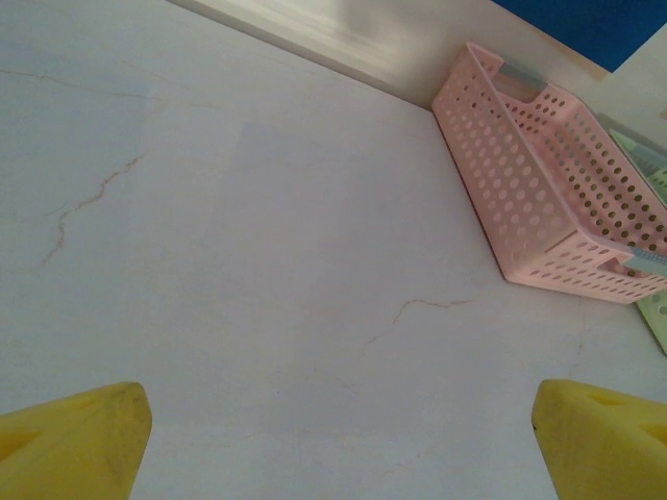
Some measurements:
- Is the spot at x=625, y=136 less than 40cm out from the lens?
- No.
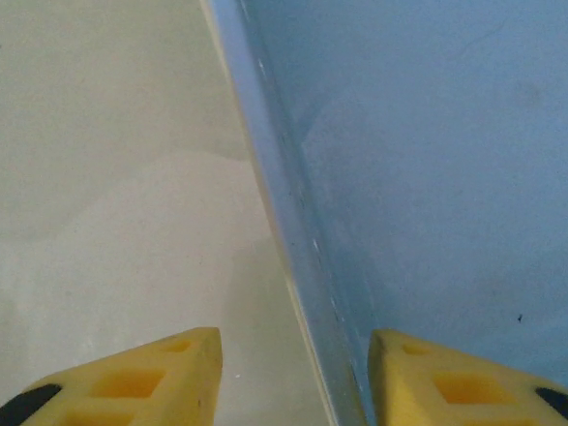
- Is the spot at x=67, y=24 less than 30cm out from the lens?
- Yes.
